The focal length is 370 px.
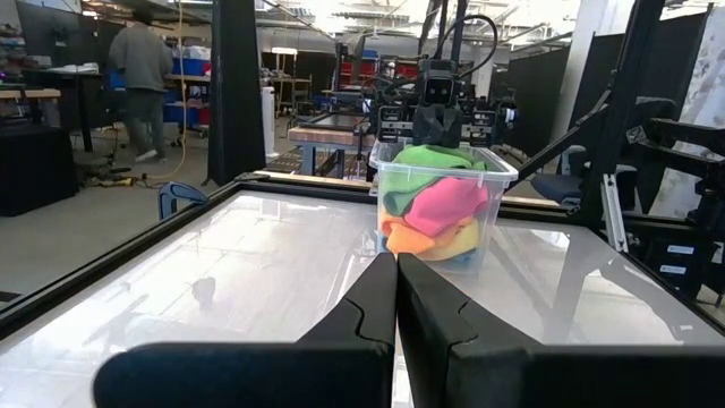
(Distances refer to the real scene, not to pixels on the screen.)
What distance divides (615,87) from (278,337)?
70.0cm

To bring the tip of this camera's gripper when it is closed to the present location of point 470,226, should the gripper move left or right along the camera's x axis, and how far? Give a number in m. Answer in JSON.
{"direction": "right", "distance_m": 0.133}

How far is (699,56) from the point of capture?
104.66 inches

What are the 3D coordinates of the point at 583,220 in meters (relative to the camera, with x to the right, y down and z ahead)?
(0.438, 0.026, 0.730)

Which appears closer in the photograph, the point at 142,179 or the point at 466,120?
the point at 466,120

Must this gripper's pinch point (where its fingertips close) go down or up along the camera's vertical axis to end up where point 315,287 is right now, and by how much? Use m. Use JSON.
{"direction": "down", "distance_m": 0.081}

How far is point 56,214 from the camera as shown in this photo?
109.27 inches

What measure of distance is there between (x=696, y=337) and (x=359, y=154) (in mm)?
1589

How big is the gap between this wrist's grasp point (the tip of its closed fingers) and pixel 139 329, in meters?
0.361

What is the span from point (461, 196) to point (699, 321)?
321mm

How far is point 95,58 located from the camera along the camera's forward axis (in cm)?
399.4

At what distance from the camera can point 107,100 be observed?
4.179 m

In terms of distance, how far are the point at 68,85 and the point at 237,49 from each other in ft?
6.197

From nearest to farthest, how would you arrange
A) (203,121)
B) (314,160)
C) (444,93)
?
1. (444,93)
2. (314,160)
3. (203,121)

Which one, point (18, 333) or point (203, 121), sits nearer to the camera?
point (18, 333)

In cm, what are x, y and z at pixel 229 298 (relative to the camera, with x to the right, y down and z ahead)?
(-15.7, 10.6, 42.4)

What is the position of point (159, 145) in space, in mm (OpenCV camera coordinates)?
(-2397, -720, 4243)

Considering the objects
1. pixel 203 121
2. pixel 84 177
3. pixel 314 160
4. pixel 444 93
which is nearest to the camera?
pixel 444 93

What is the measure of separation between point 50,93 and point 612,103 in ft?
14.182

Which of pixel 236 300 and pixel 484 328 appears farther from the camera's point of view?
pixel 236 300

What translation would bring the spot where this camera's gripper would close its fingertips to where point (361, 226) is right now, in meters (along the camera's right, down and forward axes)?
(-0.016, 0.014, 0.548)

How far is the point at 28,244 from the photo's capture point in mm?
2301

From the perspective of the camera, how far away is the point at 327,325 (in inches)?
2.53

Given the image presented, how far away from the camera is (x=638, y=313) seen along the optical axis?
44.8cm

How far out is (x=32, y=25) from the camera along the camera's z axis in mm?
3382

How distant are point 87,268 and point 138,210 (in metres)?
2.929

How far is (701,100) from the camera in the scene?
8.464 feet
